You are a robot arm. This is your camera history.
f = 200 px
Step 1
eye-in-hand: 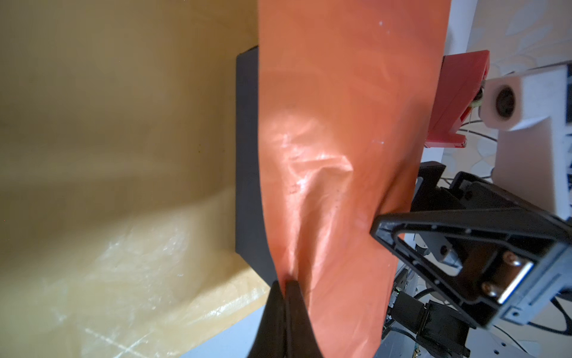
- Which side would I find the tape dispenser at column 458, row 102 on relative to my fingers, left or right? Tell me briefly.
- Right, judging by the image.
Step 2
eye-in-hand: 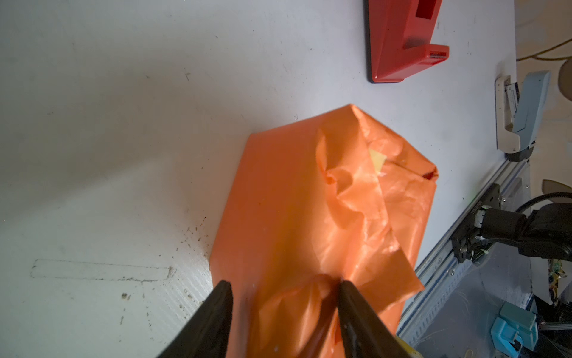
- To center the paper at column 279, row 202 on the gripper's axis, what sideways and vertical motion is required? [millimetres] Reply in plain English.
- 2 mm to the left and 34 mm up in the tool frame.
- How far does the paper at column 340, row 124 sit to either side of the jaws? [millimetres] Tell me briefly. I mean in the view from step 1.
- 23 mm to the right or so.
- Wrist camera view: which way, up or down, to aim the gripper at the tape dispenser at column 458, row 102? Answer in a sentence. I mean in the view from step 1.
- That's a move up.
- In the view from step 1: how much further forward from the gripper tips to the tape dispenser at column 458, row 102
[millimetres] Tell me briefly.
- The tape dispenser at column 458, row 102: 304 mm.
